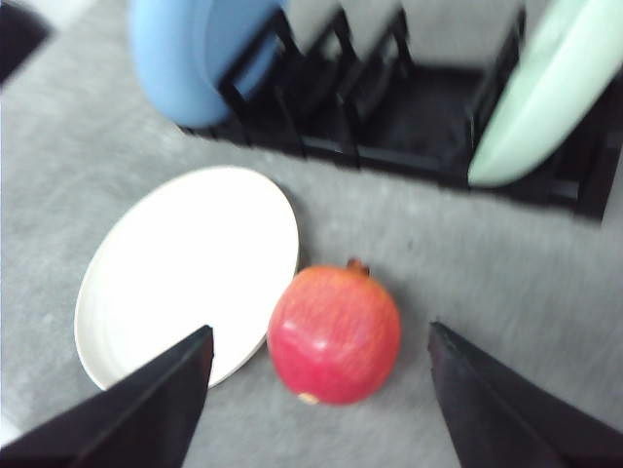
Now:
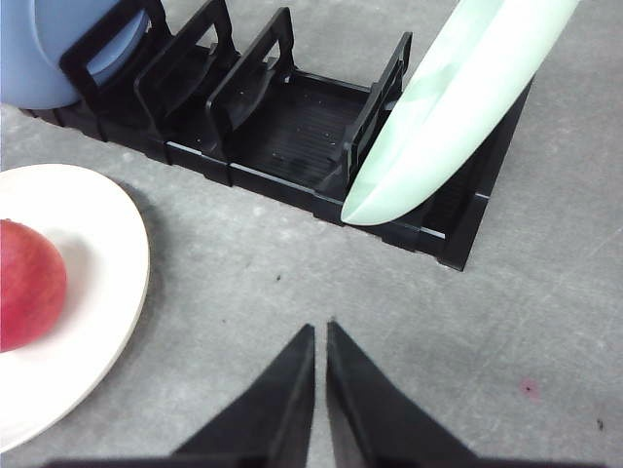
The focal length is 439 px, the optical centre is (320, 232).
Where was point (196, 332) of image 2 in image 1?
hidden
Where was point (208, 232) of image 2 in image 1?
[343, 212]
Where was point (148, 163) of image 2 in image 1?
[287, 160]
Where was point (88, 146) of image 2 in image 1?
[237, 153]
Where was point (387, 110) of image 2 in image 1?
[504, 77]
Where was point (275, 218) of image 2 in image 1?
[402, 193]
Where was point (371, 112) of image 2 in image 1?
[488, 82]
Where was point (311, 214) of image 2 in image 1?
[436, 184]
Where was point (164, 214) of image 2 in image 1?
[305, 202]
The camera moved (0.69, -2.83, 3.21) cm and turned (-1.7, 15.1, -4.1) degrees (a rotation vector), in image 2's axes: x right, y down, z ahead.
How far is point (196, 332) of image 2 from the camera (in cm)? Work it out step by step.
In image 1: hidden, so can't triangulate
Depth by eye ≈ 27.6 cm
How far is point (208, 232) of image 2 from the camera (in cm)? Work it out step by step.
In image 1: (343, 212)
Lens distortion: small
Corrected for the turn = (343, 212) rotated by (1.7, -15.1, 4.1) degrees = (228, 196)
Disparity in y = 196 - 232 = -36 px
Pixels from centre = 196 - 232 = -36 px
Depth = (focal length * move down - pixels from centre * move ahead) / disparity = (439 * (-2.83) - (-36) * 3.21) / (-36) = (-1242.37 - (-115.56)) / (-36) = -1126.81 / (-36) = 31.3 cm
